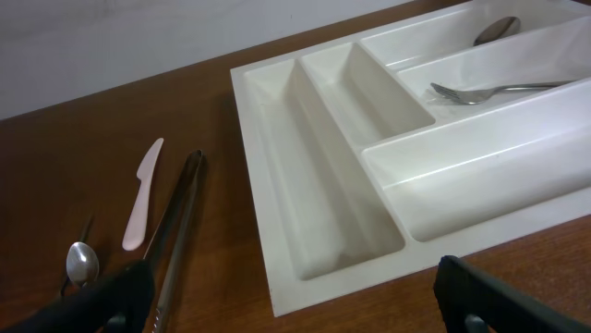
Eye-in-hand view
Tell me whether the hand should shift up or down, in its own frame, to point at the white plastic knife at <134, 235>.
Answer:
down
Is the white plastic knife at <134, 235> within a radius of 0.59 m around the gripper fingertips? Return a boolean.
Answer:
true
